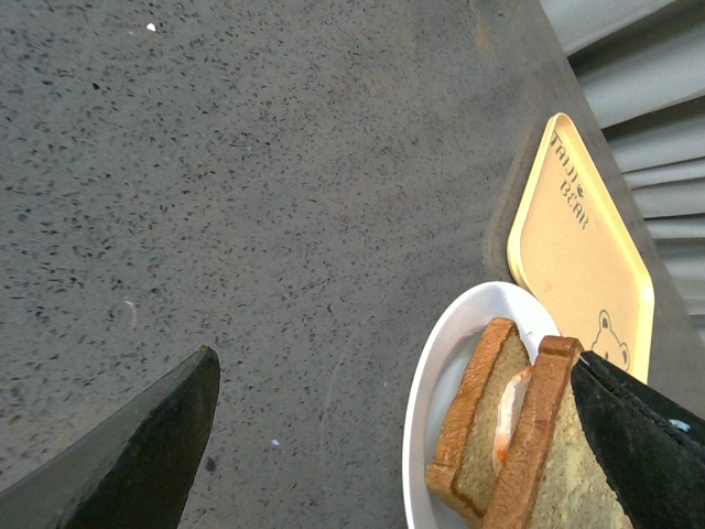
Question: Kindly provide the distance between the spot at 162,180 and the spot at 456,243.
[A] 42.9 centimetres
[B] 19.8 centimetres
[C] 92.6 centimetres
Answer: B

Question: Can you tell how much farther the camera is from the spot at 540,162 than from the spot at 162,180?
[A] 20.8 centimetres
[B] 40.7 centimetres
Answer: A

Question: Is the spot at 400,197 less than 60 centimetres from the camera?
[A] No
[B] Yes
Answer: B

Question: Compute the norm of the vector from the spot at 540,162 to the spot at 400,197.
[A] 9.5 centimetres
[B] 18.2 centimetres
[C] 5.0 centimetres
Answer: B

